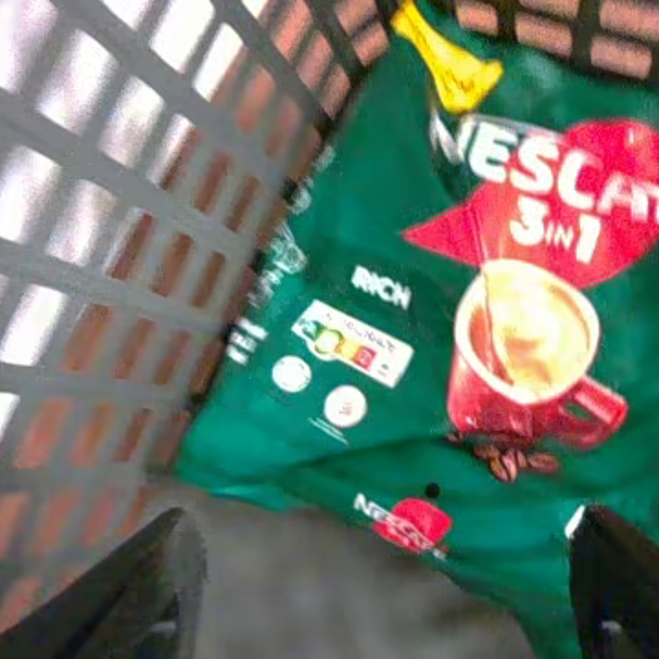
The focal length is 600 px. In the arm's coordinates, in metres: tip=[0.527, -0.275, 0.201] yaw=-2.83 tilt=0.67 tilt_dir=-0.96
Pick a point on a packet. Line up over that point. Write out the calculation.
Packet: at (550, 313)
Where the gripper would land: (474, 486)
Offset right in the image ≈ 0.028 m
Offset up in the image ≈ 0.059 m
Image right, in the arm's axes = (cos(yaw), sin(yaw)) = (cos(-2.83), sin(-2.83)) = (-0.952, -0.307)
Image up, in the arm's axes = (-sin(yaw), cos(yaw)) = (0.307, -0.952)
Move = offset right × image right + offset up × image up = 0.028 × (-0.952, -0.307) + 0.059 × (0.307, -0.952) = (-0.009, -0.065) m
New position = tip + move = (0.527, -0.275) + (-0.009, -0.065) = (0.518, -0.340) m
Length of the move = √((-0.009)² + (-0.065)²) = 0.066 m
Lined up before the move (within 0.02 m)? 0.066 ≥ 0.02, so no
